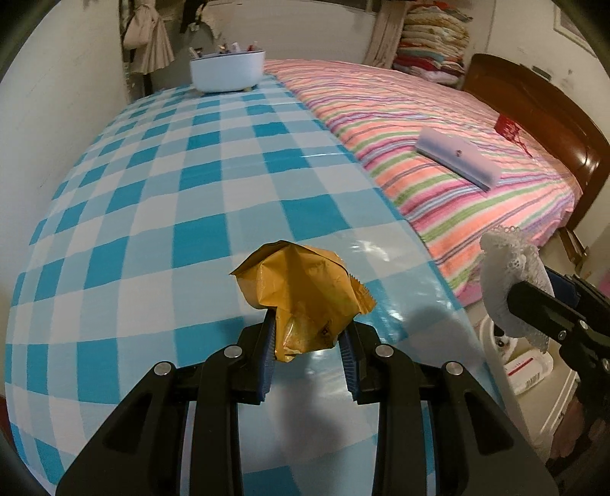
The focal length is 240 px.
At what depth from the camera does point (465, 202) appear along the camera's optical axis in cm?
26.0

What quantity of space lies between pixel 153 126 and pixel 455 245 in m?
0.585

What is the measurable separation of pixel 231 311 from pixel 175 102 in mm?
625

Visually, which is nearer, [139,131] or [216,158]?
[216,158]

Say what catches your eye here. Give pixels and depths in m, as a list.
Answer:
- lilac case [458, 158]: 0.282 m
- striped bed [406, 168]: 0.308 m
- white bowl [226, 71]: 0.431 m
- blue checked table [161, 199]: 0.229 m
- crumpled gold wrapper [301, 293]: 0.103 m

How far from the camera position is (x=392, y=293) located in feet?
0.584

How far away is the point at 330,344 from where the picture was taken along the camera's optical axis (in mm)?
104

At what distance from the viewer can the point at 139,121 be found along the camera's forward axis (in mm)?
401

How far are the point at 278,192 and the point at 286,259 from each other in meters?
0.153

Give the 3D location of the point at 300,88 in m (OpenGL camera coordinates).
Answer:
(-0.016, 0.474, -0.566)

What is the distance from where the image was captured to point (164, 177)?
255 mm

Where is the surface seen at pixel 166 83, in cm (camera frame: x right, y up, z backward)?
(-108.6, 129.5, -122.2)

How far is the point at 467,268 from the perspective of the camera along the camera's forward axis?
23.3 centimetres

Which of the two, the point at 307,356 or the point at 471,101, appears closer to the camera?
the point at 307,356

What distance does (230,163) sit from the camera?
0.275 metres

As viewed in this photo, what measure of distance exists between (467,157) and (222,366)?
384 millimetres

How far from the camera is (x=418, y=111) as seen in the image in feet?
1.649

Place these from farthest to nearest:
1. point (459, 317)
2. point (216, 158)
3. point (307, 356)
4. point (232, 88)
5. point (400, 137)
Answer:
point (232, 88) → point (400, 137) → point (216, 158) → point (459, 317) → point (307, 356)
